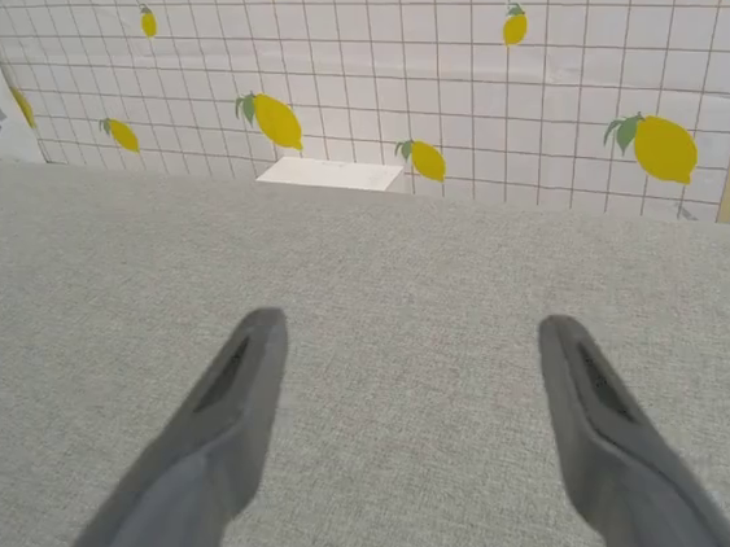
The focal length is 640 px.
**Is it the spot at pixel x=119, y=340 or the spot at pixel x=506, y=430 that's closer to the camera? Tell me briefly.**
The spot at pixel x=506, y=430 is closer to the camera.

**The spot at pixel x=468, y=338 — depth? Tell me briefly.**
0.300 metres, roughly.

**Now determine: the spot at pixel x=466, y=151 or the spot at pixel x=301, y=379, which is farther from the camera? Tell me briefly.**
Farther: the spot at pixel x=466, y=151

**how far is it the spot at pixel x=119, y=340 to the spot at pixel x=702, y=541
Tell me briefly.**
That's roughly 0.305 metres.

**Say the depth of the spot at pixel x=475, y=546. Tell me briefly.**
0.214 metres.

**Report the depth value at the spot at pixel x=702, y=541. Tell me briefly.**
Its depth is about 0.065 metres.

